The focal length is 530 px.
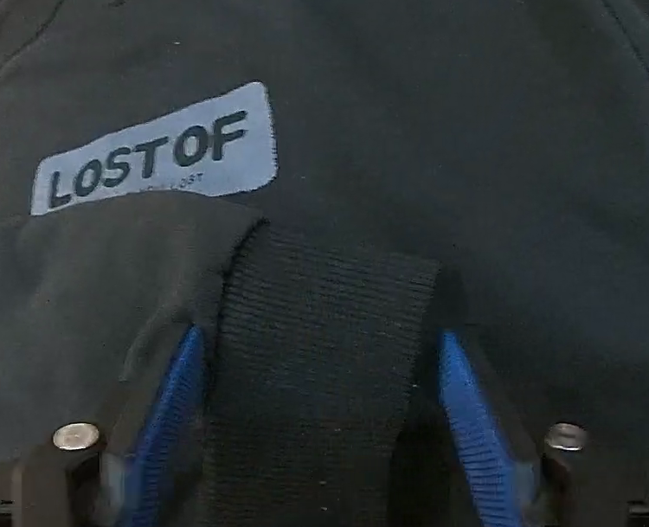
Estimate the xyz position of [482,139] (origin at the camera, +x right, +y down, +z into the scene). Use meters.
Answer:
(0.039, -0.029, 0.125)

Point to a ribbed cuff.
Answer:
(318,376)

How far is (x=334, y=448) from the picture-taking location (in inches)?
4.16

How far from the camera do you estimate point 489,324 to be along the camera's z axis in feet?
0.370

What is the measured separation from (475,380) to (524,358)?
0.072 ft

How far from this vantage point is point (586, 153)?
4.48 inches

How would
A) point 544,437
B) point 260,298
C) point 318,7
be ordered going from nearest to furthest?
point 544,437, point 260,298, point 318,7

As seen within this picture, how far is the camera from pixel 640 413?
0.320ft

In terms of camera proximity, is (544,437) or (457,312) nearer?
(544,437)

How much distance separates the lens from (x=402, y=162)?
5.10 inches

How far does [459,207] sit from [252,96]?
0.228 feet

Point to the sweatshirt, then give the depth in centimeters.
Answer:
(414,30), 14.0 centimeters

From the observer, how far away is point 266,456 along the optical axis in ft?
0.346

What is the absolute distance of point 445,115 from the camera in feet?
0.427

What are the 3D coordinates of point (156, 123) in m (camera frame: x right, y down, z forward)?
(-0.053, -0.043, 0.160)

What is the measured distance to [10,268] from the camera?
0.499ft

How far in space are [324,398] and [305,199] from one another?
2.04 inches

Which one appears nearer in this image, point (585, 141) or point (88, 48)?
point (585, 141)

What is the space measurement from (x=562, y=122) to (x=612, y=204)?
0.95 inches
